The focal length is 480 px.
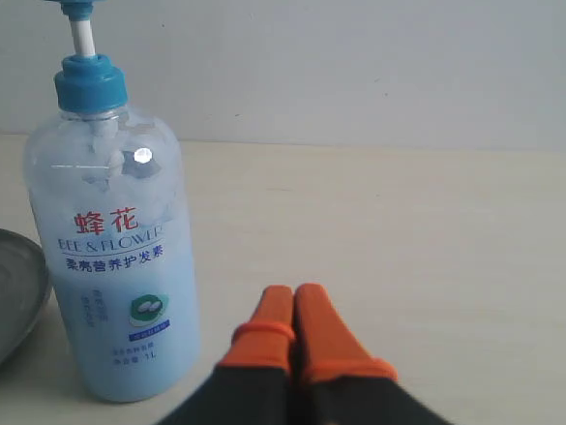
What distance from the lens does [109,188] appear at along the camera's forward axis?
9.88 inches

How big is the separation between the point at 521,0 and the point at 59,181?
557mm

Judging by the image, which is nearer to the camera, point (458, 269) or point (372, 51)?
point (458, 269)

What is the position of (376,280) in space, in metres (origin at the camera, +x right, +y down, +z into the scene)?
(0.086, 0.062, 0.440)

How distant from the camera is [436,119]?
2.150 feet

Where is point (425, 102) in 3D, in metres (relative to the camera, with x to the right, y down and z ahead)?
(0.194, -0.150, 0.643)

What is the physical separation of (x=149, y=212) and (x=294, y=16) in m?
0.420

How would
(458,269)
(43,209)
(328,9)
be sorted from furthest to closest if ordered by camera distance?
1. (328,9)
2. (458,269)
3. (43,209)

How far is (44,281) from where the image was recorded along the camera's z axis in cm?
43.2

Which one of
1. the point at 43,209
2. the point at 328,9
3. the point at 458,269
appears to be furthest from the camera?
the point at 328,9

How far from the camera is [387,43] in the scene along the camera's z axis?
0.602 m

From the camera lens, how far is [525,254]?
1.550 feet

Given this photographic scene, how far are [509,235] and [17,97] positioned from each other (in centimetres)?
68.1

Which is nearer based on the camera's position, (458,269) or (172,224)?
(172,224)

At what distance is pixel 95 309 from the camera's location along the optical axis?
289 millimetres

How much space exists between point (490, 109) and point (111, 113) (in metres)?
0.540

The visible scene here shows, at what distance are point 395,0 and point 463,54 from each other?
0.373 ft

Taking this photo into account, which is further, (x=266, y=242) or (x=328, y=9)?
(x=328, y=9)

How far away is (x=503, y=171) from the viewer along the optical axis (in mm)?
623

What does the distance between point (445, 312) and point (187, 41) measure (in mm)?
465

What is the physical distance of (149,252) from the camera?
0.915 feet

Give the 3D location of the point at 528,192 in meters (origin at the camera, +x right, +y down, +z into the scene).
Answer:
(0.296, -0.025, 0.576)

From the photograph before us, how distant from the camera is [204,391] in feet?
0.246
